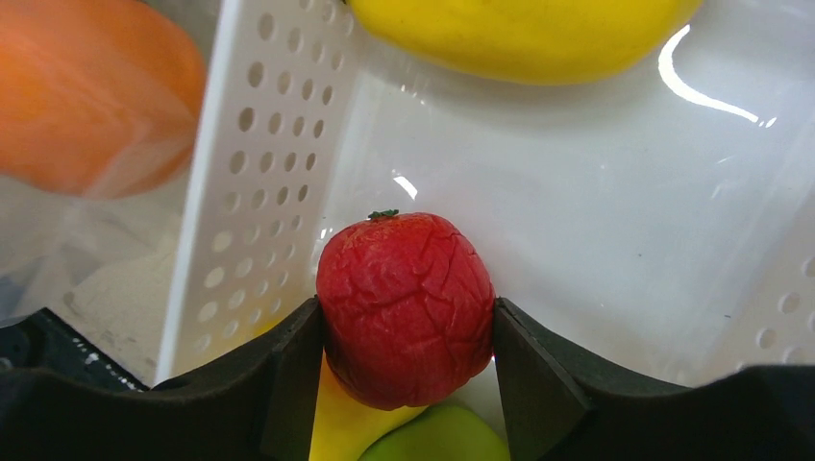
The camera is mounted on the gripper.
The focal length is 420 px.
Q1. Planning a pinch grasp: is the large red fruit at (406, 293) narrower than the 98mm finger gap? Return a boolean.
A1. True

Q2. How far away from the viewer does the long yellow fruit at (535, 42) sit in millimeters?
A2. 134mm.

